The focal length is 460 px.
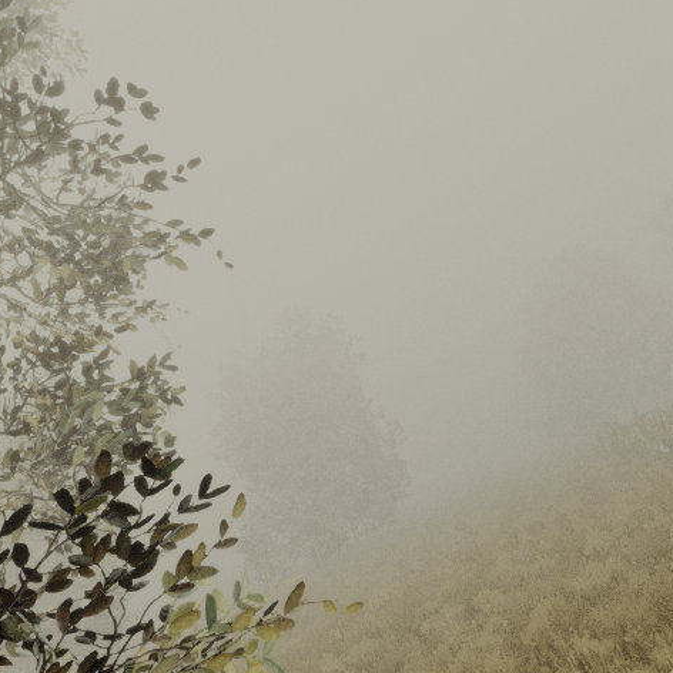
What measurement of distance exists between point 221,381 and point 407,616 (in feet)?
99.3

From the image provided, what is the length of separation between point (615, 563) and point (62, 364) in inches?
408

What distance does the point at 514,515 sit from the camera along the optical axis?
57.4 ft

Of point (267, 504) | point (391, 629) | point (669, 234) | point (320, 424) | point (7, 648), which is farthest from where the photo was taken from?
point (669, 234)

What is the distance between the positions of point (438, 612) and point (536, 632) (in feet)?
16.9

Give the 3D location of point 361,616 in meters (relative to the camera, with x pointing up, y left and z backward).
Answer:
(-7.30, -0.74, -12.70)

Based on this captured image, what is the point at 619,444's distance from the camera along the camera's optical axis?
69.6ft

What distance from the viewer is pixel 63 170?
4.03m

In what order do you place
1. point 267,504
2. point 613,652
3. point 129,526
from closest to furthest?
point 129,526, point 613,652, point 267,504

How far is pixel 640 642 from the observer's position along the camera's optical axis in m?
5.93

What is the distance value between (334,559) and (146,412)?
28.0 m

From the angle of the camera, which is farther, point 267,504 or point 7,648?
point 267,504

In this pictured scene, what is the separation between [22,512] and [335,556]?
31.8 meters

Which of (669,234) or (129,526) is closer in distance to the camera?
(129,526)

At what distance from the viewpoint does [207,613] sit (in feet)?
10.1

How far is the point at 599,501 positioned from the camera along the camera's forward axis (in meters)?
14.5

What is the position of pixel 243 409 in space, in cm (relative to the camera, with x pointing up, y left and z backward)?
(-494, 631, -3321)
